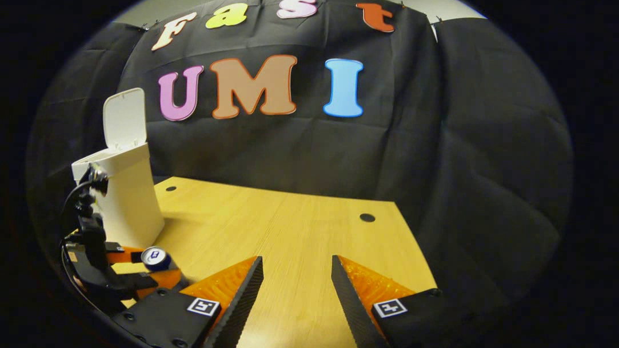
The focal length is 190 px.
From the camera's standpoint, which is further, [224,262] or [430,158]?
[430,158]

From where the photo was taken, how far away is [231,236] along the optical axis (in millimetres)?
434

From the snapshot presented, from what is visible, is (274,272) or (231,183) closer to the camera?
(274,272)

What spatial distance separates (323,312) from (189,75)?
3.412 ft

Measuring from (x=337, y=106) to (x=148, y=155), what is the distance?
638 mm

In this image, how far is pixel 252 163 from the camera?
0.751 meters

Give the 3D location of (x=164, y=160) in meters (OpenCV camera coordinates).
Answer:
(-0.728, -0.099, 0.752)

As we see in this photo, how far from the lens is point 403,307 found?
0.057m

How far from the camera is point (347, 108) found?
0.670m

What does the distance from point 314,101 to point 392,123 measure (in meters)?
0.319

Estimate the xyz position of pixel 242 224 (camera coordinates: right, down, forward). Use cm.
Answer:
(-18.9, 16.1, 49.3)

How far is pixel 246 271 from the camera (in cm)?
10.7

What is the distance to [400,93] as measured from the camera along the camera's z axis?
0.639 metres

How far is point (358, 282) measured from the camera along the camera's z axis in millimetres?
95

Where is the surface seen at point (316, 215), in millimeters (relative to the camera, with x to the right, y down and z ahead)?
(23, 146, 582)

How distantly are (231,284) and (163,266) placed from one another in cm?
21.5

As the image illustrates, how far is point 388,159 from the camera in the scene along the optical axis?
2.397 ft

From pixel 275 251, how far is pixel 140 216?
0.352 metres

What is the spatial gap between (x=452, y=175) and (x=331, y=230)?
601mm

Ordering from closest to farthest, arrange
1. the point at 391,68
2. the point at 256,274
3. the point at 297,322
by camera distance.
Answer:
the point at 256,274 → the point at 297,322 → the point at 391,68

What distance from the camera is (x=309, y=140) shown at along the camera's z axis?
2.349 ft

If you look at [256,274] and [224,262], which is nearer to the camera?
[256,274]

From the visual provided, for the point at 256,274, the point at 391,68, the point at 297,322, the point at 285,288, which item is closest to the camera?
the point at 256,274
